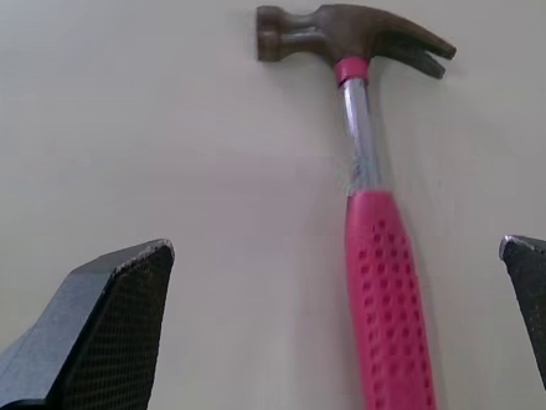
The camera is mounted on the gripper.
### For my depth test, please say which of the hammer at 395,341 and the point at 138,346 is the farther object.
hammer at 395,341

